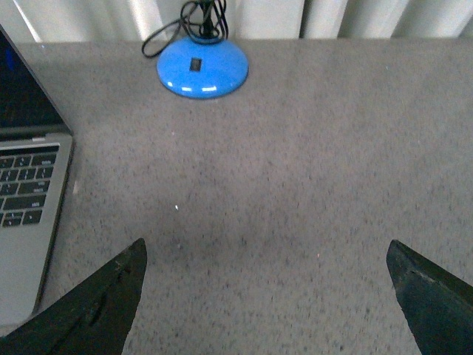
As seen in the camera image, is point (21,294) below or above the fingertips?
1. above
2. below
2
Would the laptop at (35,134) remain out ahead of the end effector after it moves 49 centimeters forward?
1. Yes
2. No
2
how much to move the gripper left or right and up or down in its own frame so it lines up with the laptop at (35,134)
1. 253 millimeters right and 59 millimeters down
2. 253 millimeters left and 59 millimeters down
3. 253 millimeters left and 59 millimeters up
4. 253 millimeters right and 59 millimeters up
2
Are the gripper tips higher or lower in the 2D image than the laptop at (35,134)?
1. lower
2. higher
1
